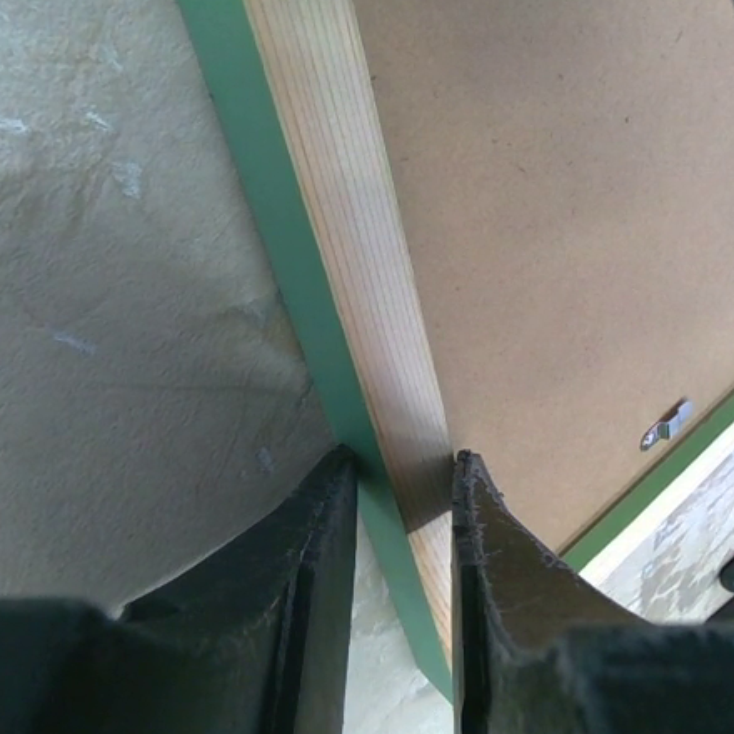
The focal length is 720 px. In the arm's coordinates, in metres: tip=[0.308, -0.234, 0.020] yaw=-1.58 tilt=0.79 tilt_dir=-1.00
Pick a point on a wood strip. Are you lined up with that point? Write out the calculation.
Wood strip: at (297, 49)
Where the gripper would land if it went straight down: (383, 450)
Offset right in the image ≈ -0.020 m
Offset up in the image ≈ 0.081 m
Image right, in the arm's axes = (cos(yaw), sin(yaw)) = (cos(-1.58), sin(-1.58)) = (-0.009, -1.000)
Image up, in the arm's axes = (-sin(yaw), cos(yaw)) = (1.000, -0.009)
Move = offset right × image right + offset up × image up = -0.020 × (-0.009, -1.000) + 0.081 × (1.000, -0.009) = (0.081, 0.019) m
New position = tip + move = (0.308, -0.234) + (0.081, 0.019) = (0.389, -0.215) m
Distance to move = √(0.081² + 0.019²) = 0.083 m
Lined up (within 0.02 m)? 0.083 ≥ 0.02, so no
